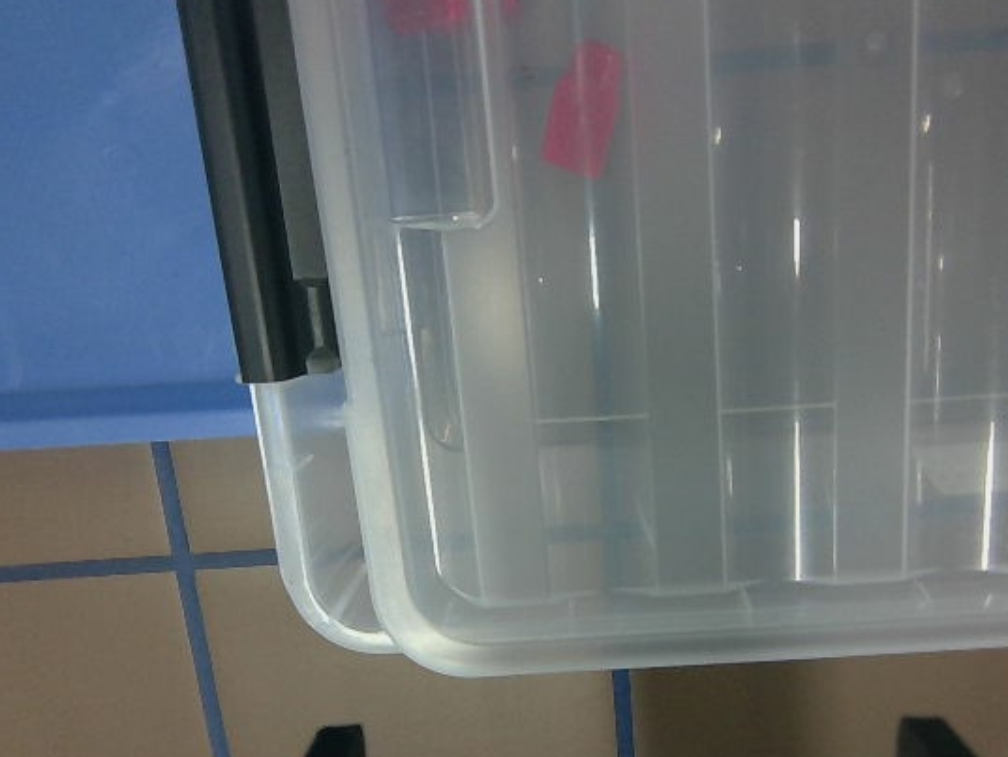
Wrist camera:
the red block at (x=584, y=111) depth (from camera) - 273mm
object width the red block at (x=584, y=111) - 20mm
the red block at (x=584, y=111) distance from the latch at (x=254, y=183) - 103mm
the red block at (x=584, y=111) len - 40mm
